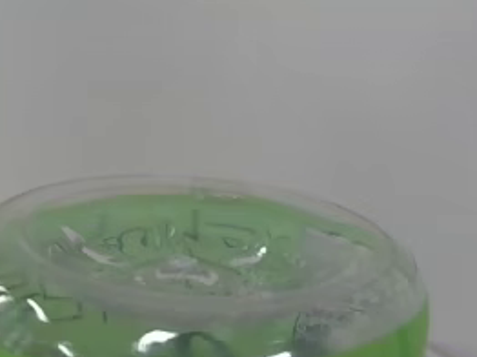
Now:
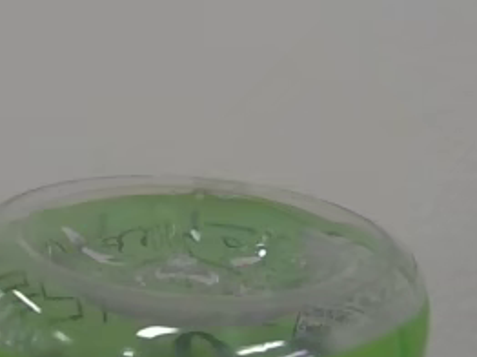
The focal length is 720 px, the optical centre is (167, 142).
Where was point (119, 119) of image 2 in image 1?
out of view
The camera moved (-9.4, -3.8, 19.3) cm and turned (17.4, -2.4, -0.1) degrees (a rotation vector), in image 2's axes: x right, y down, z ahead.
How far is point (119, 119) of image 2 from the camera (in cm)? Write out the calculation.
Match in image 1: out of view, so can't triangulate
Depth by eye ≈ 24.1 cm
